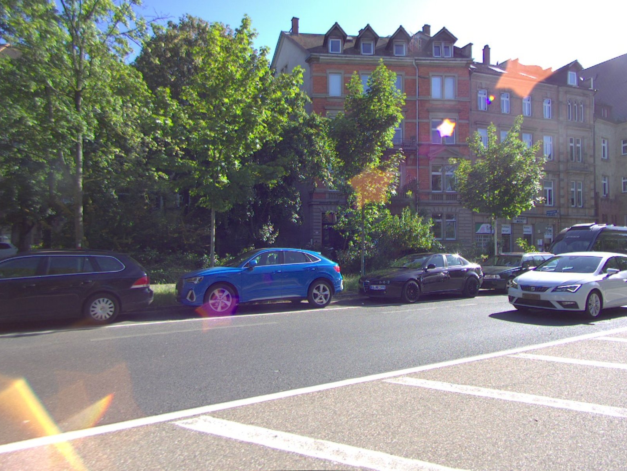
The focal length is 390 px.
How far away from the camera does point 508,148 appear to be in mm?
16534

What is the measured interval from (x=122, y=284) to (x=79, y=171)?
9.10m

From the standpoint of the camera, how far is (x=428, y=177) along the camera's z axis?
3179 cm

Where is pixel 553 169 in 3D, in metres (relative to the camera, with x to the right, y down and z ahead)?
(21.72, -5.72, 34.91)

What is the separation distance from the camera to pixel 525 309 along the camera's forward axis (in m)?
8.89

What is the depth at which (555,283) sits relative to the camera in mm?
8821

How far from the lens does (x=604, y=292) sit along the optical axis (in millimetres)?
8890

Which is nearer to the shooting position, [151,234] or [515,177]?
[151,234]

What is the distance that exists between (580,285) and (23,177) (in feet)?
58.9

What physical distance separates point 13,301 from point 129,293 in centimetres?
196

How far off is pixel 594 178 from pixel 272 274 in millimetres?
39008

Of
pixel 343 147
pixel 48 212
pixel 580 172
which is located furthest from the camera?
pixel 580 172

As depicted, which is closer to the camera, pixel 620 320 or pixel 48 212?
pixel 620 320

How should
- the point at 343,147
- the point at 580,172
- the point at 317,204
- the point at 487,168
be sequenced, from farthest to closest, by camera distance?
the point at 580,172, the point at 317,204, the point at 487,168, the point at 343,147

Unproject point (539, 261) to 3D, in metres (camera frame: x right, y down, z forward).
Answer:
(6.26, 0.68, 10.68)

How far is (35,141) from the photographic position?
45.8ft

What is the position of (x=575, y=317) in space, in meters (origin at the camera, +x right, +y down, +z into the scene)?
(5.25, 1.57, 7.72)

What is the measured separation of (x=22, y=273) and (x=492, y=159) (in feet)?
56.0

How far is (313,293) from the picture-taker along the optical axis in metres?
10.3

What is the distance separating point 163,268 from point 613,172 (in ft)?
141

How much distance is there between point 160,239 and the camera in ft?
55.7

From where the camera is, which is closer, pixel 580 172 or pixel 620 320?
pixel 620 320

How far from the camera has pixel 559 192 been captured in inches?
1369
